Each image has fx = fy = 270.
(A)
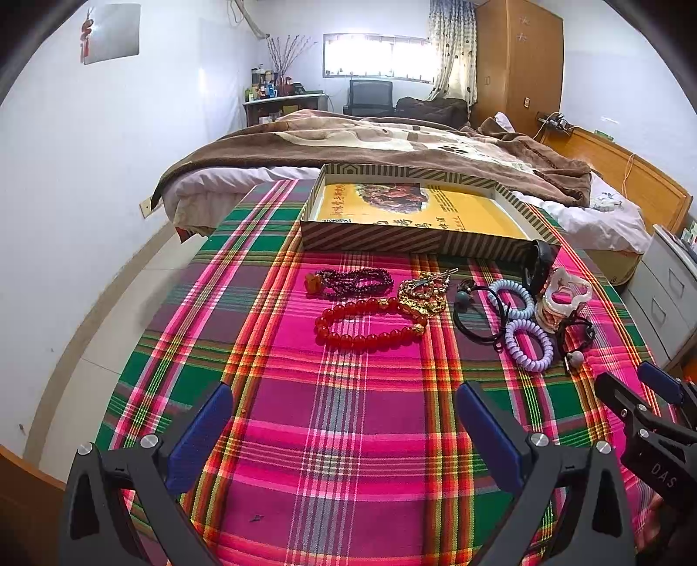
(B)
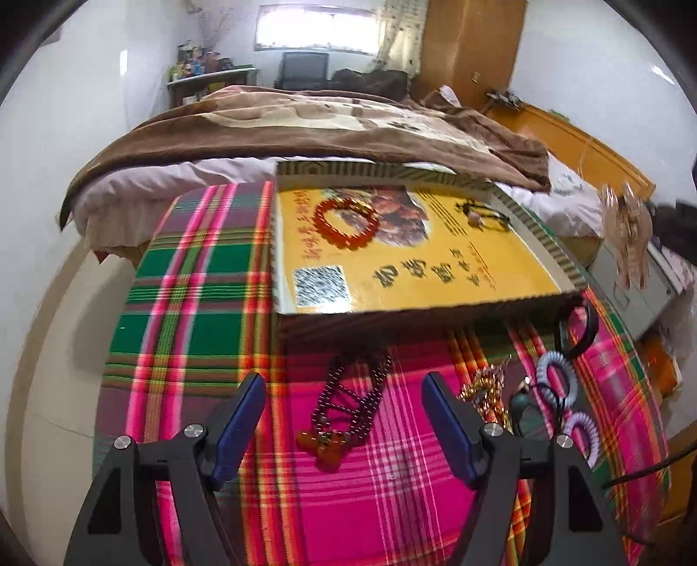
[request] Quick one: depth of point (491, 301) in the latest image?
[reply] 16.8 cm
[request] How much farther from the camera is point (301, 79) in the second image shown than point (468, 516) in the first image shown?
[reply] 165.5 cm
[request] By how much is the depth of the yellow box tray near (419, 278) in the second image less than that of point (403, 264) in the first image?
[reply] 5.3 cm
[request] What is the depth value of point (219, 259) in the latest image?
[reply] 21.0 cm
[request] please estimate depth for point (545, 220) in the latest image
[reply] 61.9 cm
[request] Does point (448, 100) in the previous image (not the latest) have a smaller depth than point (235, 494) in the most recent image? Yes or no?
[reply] no
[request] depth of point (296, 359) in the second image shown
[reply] 16.2 cm
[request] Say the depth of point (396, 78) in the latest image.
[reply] 171.3 cm
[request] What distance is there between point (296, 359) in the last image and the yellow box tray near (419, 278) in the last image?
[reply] 12.1 cm
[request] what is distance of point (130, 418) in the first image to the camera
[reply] 13.8 cm
